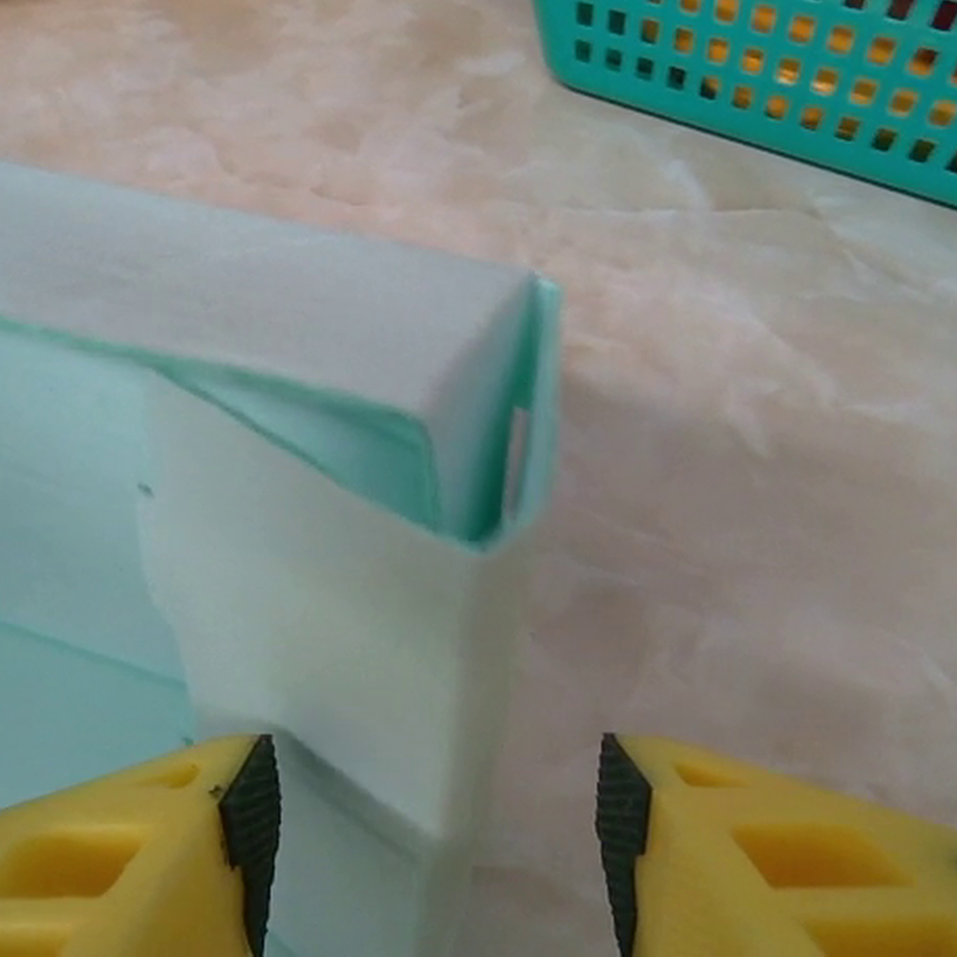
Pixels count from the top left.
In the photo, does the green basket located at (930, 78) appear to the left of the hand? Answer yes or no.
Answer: No.
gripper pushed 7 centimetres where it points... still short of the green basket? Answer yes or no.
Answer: Yes.
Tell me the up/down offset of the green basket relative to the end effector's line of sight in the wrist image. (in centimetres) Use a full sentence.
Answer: In the gripper's own frame, the green basket's up/down displacement from the approach line is 7.2 centimetres up.
